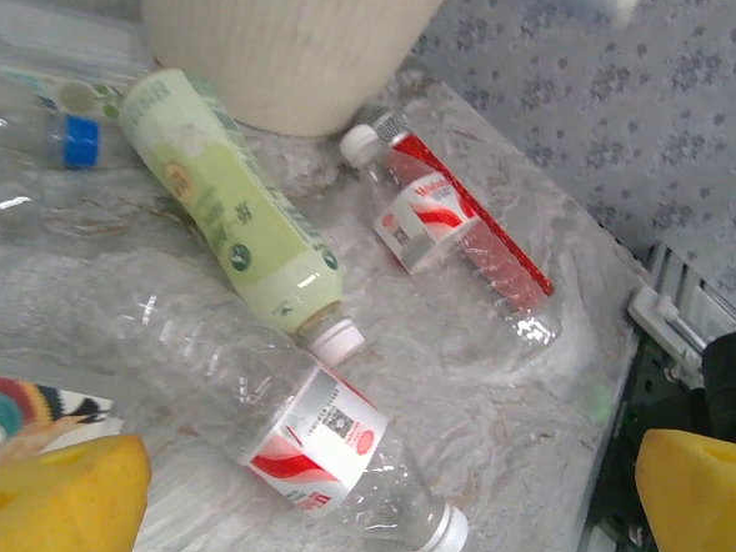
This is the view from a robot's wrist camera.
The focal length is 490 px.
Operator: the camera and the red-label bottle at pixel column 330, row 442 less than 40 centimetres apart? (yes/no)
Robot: Yes.
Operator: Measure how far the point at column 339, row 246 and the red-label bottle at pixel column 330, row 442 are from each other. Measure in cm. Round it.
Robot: 18 centimetres.
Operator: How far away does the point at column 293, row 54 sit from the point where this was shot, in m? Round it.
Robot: 0.35 metres.
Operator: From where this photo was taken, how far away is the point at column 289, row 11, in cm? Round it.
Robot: 32 centimetres.
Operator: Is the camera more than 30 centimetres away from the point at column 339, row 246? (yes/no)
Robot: Yes.
